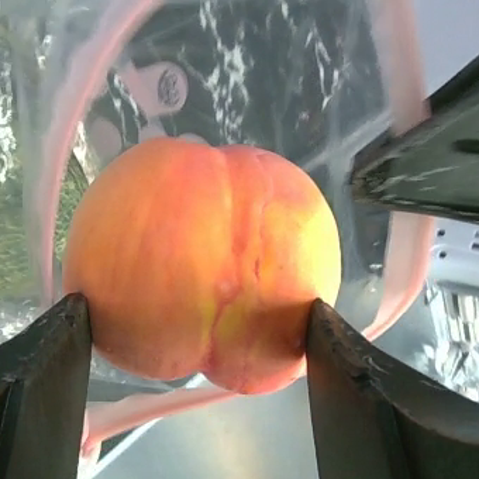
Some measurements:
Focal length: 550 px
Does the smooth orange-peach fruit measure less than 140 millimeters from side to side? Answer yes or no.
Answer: yes
